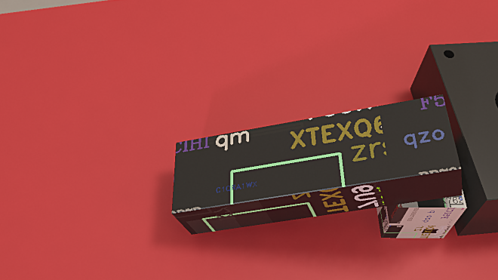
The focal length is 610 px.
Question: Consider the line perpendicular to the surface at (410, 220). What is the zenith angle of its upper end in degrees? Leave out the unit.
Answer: 90

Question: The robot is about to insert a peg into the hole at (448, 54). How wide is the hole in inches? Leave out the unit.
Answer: 0.3

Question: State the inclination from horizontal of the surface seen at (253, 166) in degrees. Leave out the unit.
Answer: 20

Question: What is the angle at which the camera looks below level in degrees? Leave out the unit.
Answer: 58

